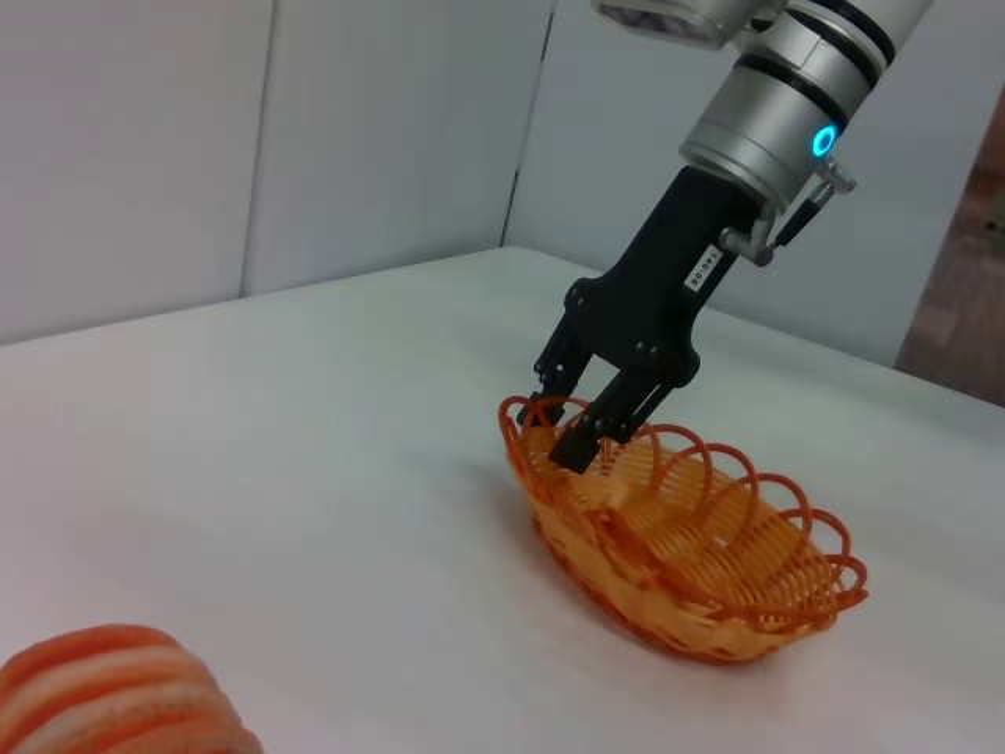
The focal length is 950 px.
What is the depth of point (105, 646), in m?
0.244
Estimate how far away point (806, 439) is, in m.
0.628
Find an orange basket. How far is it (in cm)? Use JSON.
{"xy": [676, 545], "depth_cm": 43.5}
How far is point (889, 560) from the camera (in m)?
0.489
